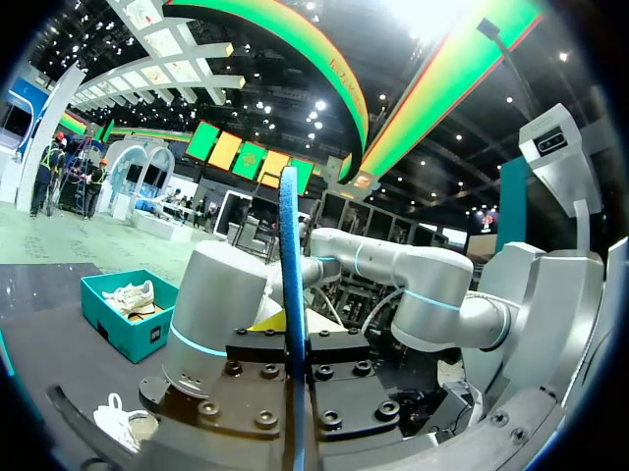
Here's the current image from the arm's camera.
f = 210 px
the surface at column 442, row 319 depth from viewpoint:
0.9 feet
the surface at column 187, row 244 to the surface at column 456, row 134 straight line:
26.0 feet
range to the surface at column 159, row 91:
14.4 feet
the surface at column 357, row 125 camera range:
14.9 feet
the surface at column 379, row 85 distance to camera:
12.7 feet
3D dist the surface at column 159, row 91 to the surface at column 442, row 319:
27.3 feet
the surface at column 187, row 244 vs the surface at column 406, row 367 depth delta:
9.5 feet
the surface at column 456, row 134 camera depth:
13.2 feet
